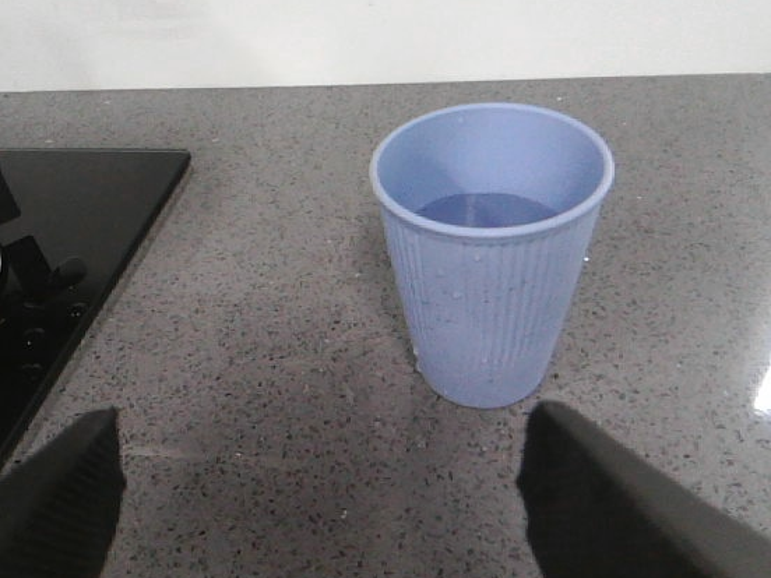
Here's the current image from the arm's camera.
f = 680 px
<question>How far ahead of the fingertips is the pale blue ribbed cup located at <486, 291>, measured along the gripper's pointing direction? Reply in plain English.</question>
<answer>The along-axis distance from the fingertips to the pale blue ribbed cup located at <486, 291> works out to 11.3cm.</answer>
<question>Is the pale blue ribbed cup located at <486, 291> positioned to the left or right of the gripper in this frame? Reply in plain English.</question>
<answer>Compared with the jaws, the pale blue ribbed cup located at <486, 291> is off to the right.</answer>
